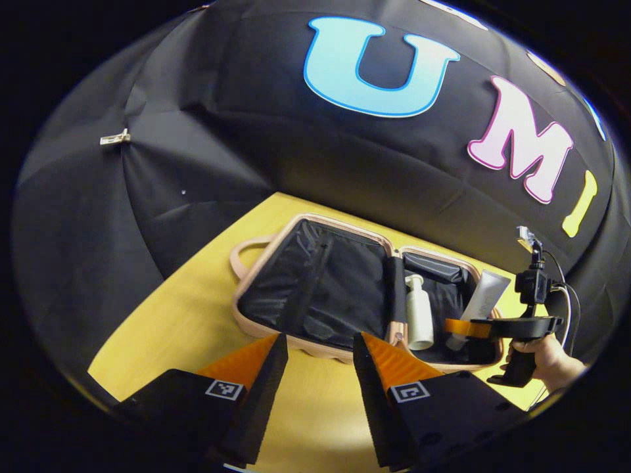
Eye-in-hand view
Query: The pink-rimmed suitcase seen at x=245, y=316 is how far from the white pump bottle seen at x=419, y=311?
Result: About 11.2 inches apart.
Query: The spot at pixel x=353, y=393 is how far from the spot at pixel x=252, y=200?
Result: About 24.3 inches apart.
Query: The spot at pixel x=252, y=372 is how far from the spot at pixel x=473, y=259?
Result: About 28.4 inches apart.
Query: The spot at pixel x=339, y=382 is how far from the spot at pixel x=415, y=214?
Result: About 18.7 inches apart.
Query: How far into the scene is the pink-rimmed suitcase seen at x=245, y=316, counting from the camera?
Result: The pink-rimmed suitcase seen at x=245, y=316 sits about 10.5 inches away.
Query: How far does the spot at pixel x=252, y=200 lie from the point of view of this shot?
Result: Roughly 25.0 inches.
Query: Next: depth of the white pump bottle seen at x=419, y=311 minus depth of the spot at pixel x=252, y=372.
Result: Depth difference is 9.2 inches.
Query: closer to camera: the spot at pixel x=415, y=214 or the spot at pixel x=353, y=393?
Result: The spot at pixel x=353, y=393.
